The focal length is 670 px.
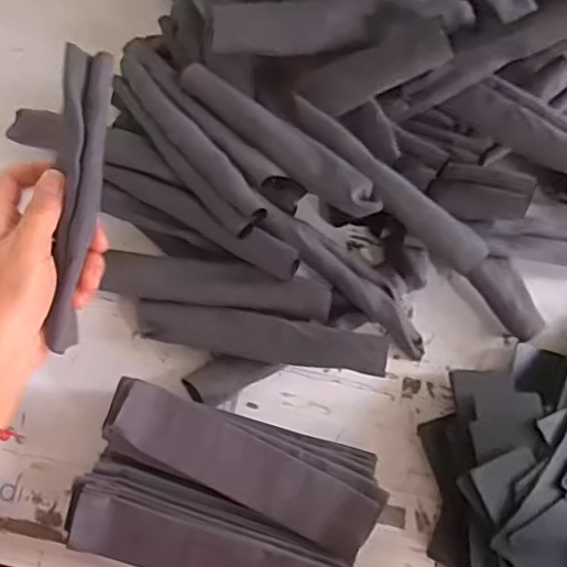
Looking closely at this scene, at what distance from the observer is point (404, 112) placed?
54.2cm

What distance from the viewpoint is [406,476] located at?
512 millimetres

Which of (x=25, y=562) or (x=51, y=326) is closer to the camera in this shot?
(x=51, y=326)

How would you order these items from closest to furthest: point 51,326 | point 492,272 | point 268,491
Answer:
point 51,326 → point 268,491 → point 492,272

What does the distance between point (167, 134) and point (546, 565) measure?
0.40m

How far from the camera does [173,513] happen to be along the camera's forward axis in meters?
0.43

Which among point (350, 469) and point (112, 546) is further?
point (350, 469)

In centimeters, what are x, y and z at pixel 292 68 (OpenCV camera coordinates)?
(0.1, -16.0, 53.4)

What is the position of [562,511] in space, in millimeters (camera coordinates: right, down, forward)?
(181, 155, 474)

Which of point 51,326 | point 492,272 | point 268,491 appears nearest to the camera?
point 51,326

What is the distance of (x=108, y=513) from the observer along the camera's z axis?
0.41 metres

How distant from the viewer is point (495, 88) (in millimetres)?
544

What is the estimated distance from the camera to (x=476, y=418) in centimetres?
49.5

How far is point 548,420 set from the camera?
499 millimetres

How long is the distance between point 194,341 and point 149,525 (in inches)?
5.62

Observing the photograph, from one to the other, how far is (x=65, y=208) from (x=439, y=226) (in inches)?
10.38

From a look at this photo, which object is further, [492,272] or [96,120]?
[492,272]

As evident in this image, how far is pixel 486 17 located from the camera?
0.54m

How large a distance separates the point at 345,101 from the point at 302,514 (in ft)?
1.00

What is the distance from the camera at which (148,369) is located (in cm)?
50.4

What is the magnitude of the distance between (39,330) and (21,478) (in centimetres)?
15.0

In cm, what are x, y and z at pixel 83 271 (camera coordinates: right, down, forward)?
(-12.3, -0.7, 39.2)

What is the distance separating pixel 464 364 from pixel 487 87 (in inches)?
8.18
